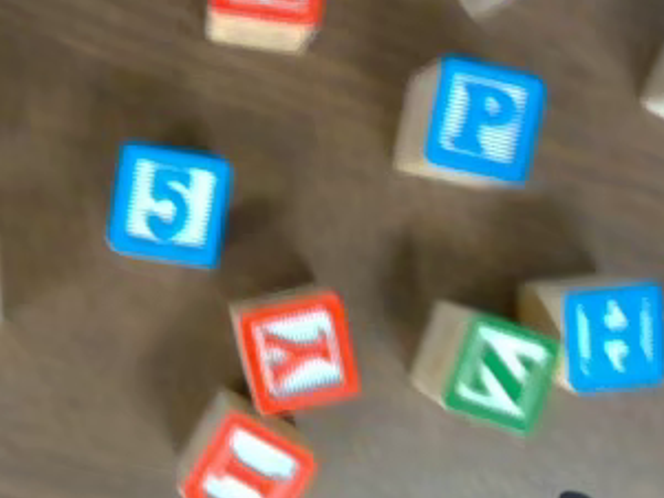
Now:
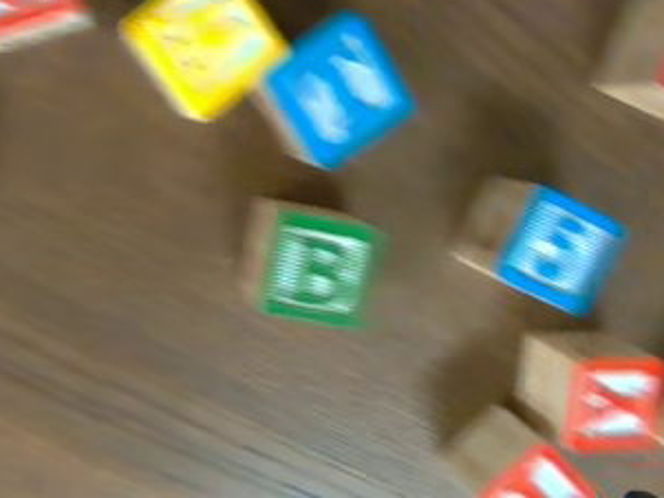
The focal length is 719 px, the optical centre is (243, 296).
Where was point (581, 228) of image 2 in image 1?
[187, 177]
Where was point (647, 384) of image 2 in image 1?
[326, 323]
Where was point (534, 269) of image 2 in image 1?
[149, 231]
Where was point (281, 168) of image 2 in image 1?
out of view
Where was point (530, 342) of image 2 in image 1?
[232, 313]
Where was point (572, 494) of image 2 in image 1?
[289, 464]
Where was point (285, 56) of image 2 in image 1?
out of view
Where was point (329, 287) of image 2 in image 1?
out of view
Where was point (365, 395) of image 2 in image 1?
[74, 410]
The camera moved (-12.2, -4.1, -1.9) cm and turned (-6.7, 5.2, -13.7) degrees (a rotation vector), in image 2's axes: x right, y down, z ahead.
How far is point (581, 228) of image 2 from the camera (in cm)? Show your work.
Match in image 1: (187, 177)
Lens distortion: small
Without the rotation = (187, 177) rotated by (6.7, -5.2, 13.7) degrees = (160, 69)
Disparity in x = 160 − 581 = -421 px
Pixels from centre = 160 − 243 = -83 px
Depth = (focal length × move right − pixels from centre × move ahead) / disparity = (719 × (-12.2) − (-83) × (-1.9)) / (-421) = (-8771.8 − 157.7) / (-421) = -8929.5 / (-421) = 21.2 cm
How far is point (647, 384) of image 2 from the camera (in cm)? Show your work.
Match in image 1: (326, 323)
Lens distortion: small
Without the rotation = (326, 323) rotated by (6.7, -5.2, 13.7) degrees = (262, 251)
Disparity in x = 262 − 647 = -385 px
Pixels from centre = 262 − 243 = 19 px
Depth = (focal length × move right − pixels from centre × move ahead) / disparity = (719 × (-12.2) − 19 × (-1.9)) / (-385) = (-8771.8 − (-36.1)) / (-385) = -8735.7 / (-385) = 22.7 cm
